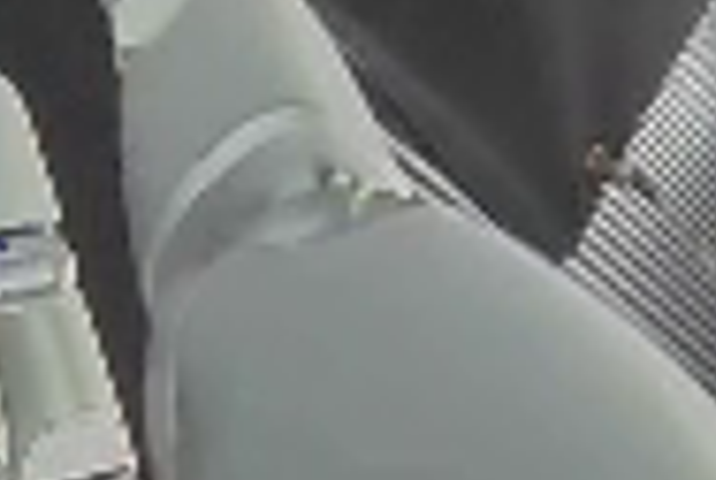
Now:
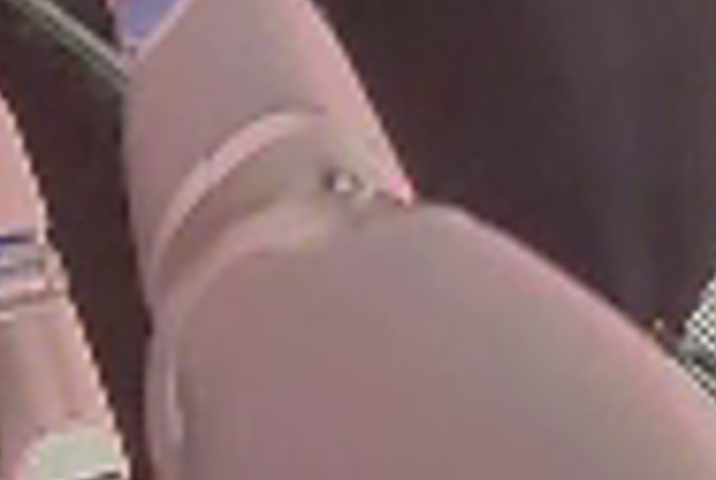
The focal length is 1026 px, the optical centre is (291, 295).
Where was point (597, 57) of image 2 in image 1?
out of view
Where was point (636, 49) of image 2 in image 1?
out of view
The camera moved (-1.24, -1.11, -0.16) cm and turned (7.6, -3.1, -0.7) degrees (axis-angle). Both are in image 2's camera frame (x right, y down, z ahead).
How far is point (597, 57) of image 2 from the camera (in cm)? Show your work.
Match in image 1: out of view, so can't triangulate
Depth ≈ 129.7 cm
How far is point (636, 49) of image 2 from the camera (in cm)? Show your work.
Match in image 1: out of view, so can't triangulate
Depth ≈ 129.9 cm
